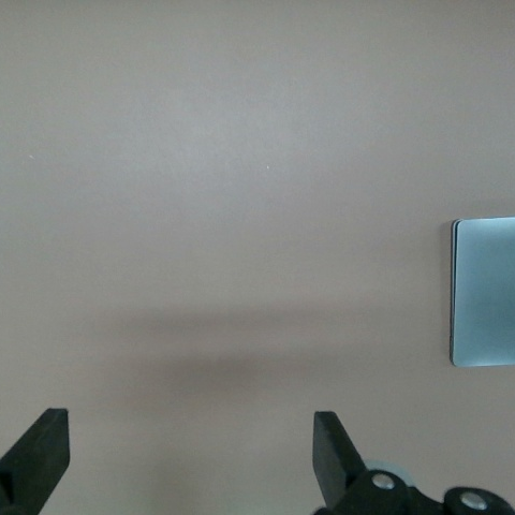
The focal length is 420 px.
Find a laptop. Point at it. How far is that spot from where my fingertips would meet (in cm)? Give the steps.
Where the fingertips would meet: at (192, 419), depth ≈ 16.4 cm
Laptop: at (505, 258), depth ≈ 56.5 cm
Ahead = object depth - fingertip depth = 56.5 - 16.4 = 40.1 cm
Right of the fingertips ≈ 40.4 cm
Down from the fingertips ≈ -6.8 cm
Straight-line distance = √(ahead² + right² + down²) = √(40.1² + 40.4² + (-6.8)²) = 57.3 cm
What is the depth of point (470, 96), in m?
0.55
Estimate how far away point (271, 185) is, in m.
0.57
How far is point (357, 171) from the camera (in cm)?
56.4
